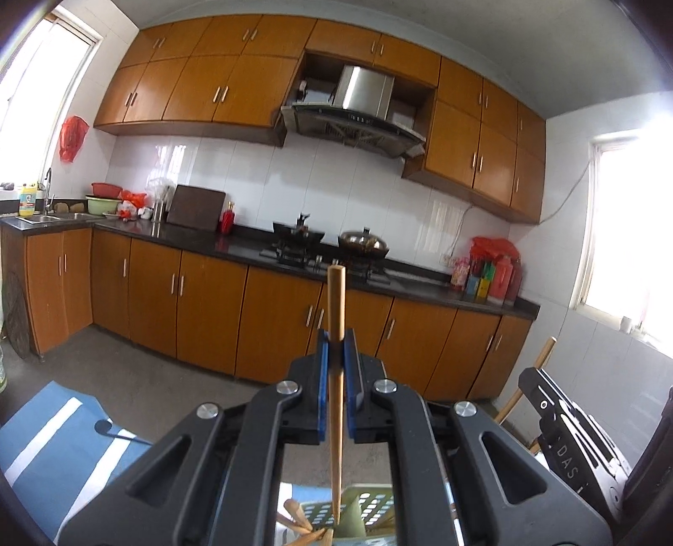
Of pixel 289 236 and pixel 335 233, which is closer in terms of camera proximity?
pixel 289 236

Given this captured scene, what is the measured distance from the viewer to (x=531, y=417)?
3.863 feet

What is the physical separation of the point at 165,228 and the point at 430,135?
177.3cm

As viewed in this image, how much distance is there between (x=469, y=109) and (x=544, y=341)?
1667 mm

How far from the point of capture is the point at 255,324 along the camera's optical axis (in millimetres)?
1267

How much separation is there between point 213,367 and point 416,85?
2.192 m

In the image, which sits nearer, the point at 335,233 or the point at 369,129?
the point at 369,129

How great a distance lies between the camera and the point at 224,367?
1308mm

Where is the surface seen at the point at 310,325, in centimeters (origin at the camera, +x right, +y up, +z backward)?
(-12.8, -26.2, -129.5)

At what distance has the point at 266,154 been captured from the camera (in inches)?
64.15

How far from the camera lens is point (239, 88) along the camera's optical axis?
117.9cm

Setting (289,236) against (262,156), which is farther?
(262,156)

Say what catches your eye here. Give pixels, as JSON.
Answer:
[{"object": "wooden chopstick", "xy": [336, 378]}, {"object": "dark utensil", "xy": [104, 427]}, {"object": "green perforated utensil holder", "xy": [370, 516]}]

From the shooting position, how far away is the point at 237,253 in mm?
1234

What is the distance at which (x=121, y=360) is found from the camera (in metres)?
1.069

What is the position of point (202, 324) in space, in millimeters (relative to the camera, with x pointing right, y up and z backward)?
(-713, -270, -1241)

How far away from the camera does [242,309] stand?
4.080 ft

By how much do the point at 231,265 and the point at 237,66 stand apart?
1.266 metres
